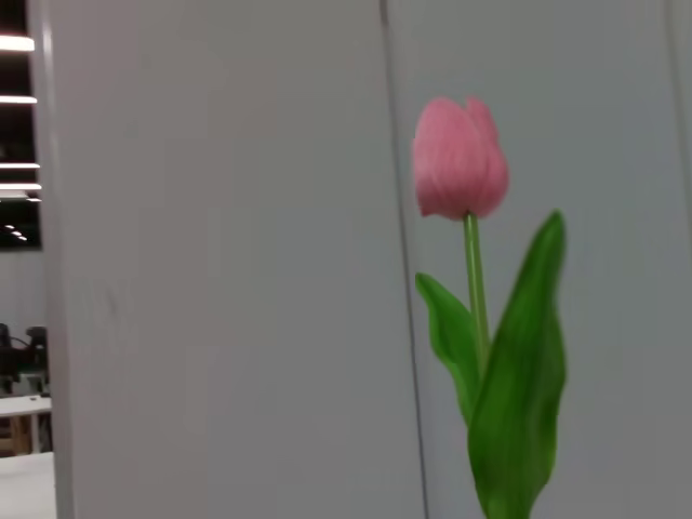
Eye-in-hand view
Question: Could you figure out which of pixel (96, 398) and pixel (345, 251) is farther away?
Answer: Pixel (345, 251)

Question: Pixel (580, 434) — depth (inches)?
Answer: Around 28.0 inches

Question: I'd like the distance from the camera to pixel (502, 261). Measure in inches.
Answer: Around 29.1 inches

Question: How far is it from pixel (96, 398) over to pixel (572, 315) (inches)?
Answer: Around 19.6 inches

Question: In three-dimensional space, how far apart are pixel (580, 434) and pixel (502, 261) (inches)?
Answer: Around 7.8 inches

